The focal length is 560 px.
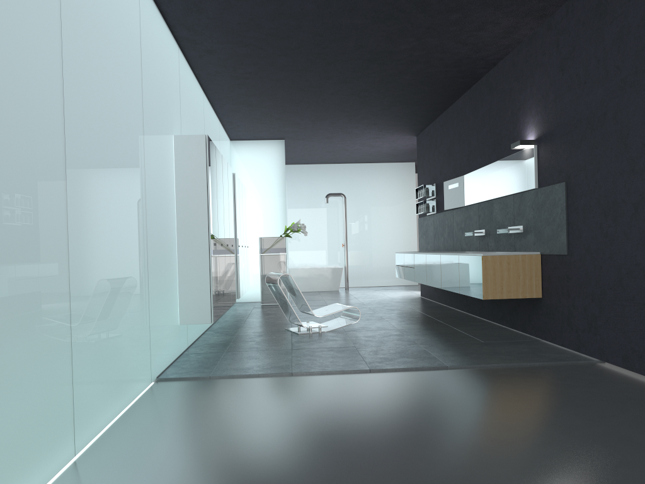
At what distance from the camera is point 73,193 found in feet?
11.3

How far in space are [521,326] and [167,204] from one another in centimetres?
481

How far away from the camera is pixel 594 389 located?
4.60 metres

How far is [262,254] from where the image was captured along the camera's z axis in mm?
12241

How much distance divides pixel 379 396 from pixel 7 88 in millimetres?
3350

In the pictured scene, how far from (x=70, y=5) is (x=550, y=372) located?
4892mm

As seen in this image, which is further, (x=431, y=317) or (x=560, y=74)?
(x=431, y=317)

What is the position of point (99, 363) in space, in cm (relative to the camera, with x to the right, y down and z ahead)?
(-152, 75, 382)

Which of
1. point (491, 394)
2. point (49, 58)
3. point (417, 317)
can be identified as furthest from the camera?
point (417, 317)

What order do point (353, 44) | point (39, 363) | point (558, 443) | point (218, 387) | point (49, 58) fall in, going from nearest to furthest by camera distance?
point (39, 363) < point (49, 58) < point (558, 443) < point (218, 387) < point (353, 44)

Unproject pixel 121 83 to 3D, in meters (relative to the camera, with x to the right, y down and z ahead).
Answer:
(-1.62, -1.38, 4.51)

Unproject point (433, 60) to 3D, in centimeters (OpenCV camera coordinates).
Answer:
(156, -271, 782)

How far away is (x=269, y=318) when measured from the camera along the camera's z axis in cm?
986

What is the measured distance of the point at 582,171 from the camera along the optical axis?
5.81 meters

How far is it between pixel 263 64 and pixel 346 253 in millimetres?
8980

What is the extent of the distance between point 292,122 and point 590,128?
6772 mm

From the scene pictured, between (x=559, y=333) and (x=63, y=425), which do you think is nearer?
(x=63, y=425)

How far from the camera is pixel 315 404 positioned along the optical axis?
4383 millimetres

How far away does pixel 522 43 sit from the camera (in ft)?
23.6

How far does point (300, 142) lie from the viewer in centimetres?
1346

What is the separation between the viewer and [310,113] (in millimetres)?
10625

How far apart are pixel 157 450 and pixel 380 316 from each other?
653cm
